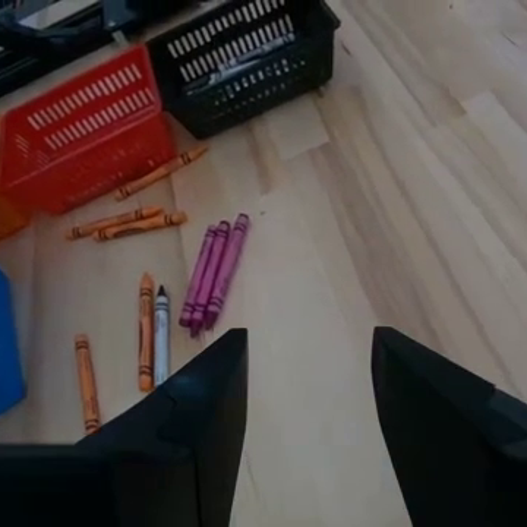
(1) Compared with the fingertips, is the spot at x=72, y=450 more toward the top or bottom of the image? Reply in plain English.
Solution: The spot at x=72, y=450 is nearer the bottom of the image than the fingertips.
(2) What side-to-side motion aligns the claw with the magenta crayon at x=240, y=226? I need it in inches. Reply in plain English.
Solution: Should be 1.2 inches left.
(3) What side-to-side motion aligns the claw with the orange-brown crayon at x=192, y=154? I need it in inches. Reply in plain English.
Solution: Should be 3.0 inches left.
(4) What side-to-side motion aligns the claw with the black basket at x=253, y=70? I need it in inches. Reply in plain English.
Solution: Should be 0.8 inches left.
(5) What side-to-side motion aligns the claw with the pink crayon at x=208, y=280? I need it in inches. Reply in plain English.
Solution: Should be 2.0 inches left.
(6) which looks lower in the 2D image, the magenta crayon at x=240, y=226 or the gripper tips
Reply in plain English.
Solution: In the 2D image, the gripper tips appear lower than the magenta crayon at x=240, y=226.
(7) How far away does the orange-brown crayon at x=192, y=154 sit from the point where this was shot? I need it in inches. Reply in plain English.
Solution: Estimated at 16.1 inches.
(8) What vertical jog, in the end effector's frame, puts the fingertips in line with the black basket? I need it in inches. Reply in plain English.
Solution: A correction of 2.6 inches up.
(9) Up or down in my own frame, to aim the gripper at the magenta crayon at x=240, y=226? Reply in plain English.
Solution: Shift down.
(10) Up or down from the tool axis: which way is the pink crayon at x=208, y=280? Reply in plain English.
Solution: It's down.
